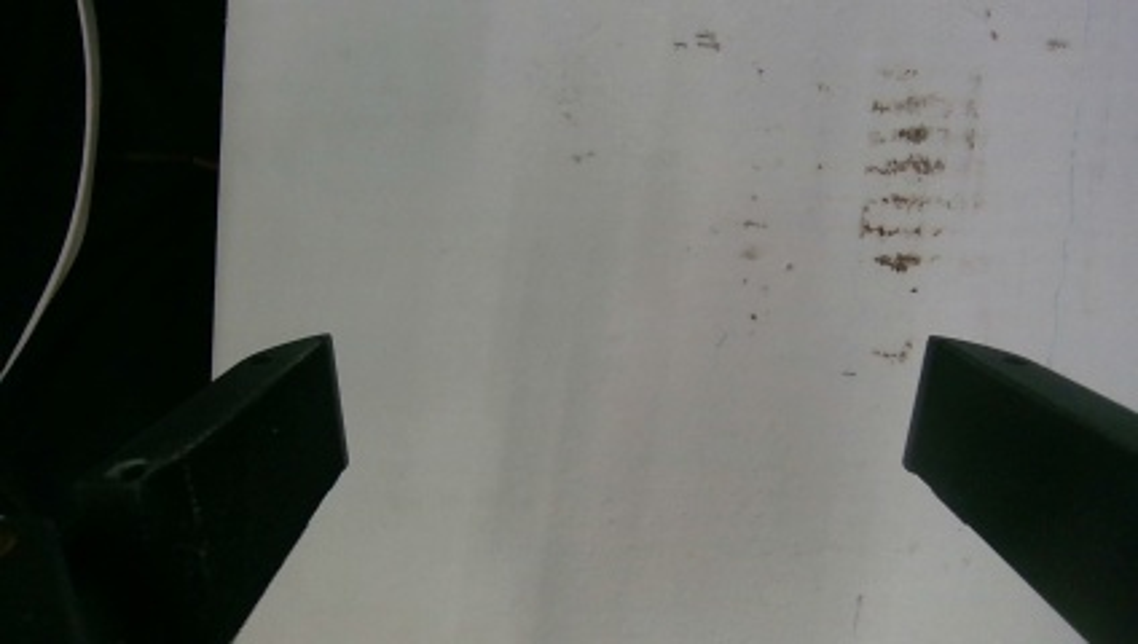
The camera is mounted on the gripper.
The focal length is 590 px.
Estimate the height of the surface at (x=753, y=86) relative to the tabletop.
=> 0.0 centimetres
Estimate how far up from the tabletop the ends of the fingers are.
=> 9.2 centimetres
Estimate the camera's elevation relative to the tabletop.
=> 20.4 centimetres
